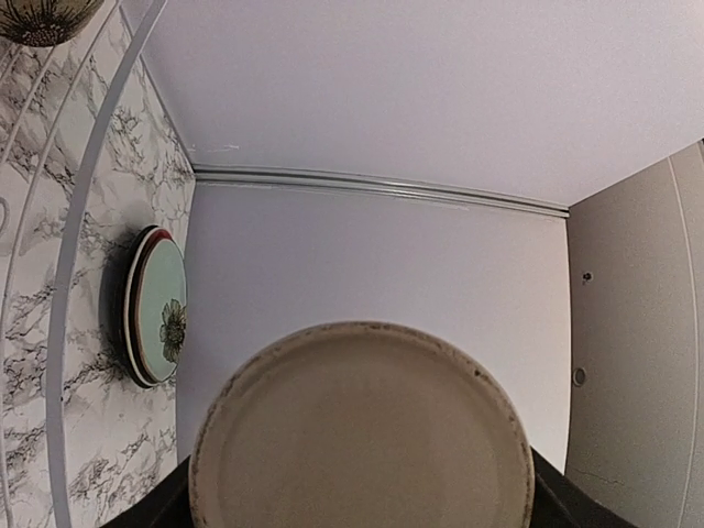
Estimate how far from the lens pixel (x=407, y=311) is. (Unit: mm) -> 789 mm or so.
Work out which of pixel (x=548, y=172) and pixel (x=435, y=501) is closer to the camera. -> It looks like pixel (x=435, y=501) is nearer.
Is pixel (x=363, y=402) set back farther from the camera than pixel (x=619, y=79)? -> no
